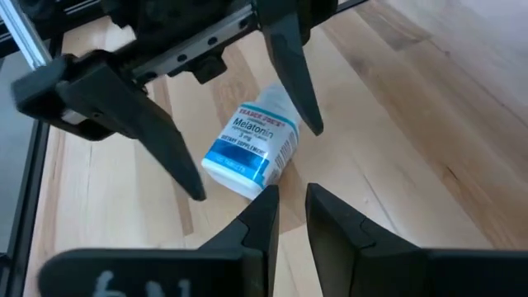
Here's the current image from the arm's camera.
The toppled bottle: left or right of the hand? left
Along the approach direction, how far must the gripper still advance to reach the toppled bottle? 6.9 cm
